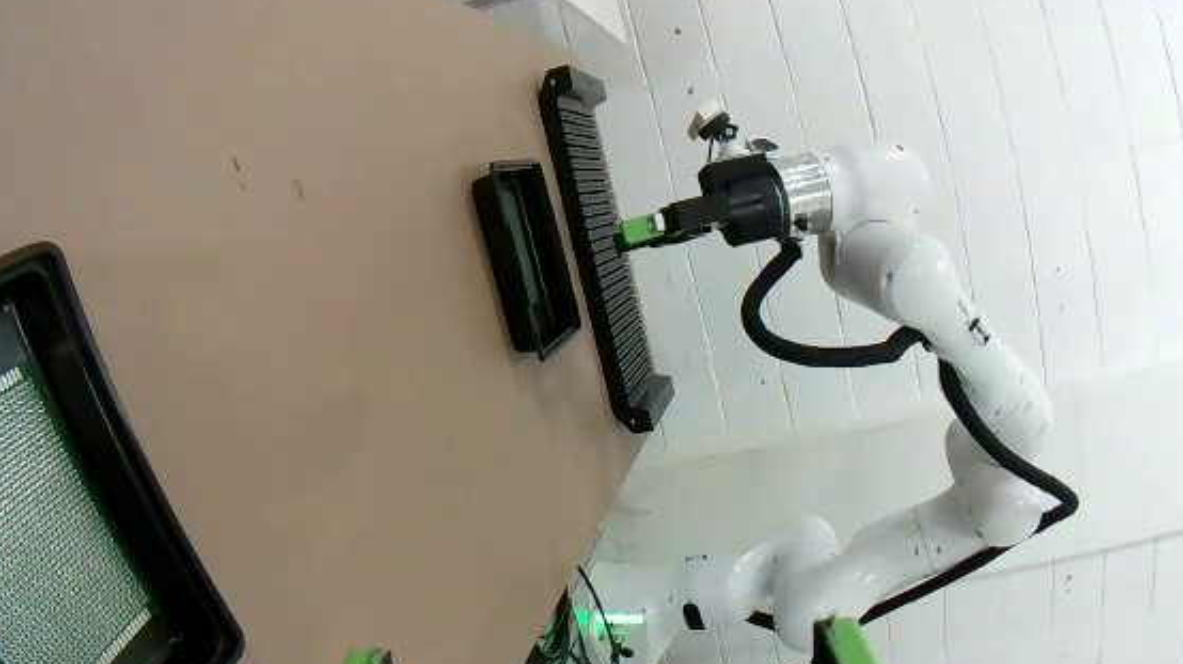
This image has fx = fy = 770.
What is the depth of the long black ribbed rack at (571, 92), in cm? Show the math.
Actual size: about 47.5 cm
Edge pixels: (564, 66), (648, 430)
Size in the image = sqrt((648 - 564)^2 + (430 - 66)^2) = 374 px
Depth = focal length * actual size / size in the image = 770 * 47.5 / 374 = 97.8 cm
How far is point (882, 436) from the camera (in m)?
2.07
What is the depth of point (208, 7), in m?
0.35
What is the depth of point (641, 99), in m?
2.09
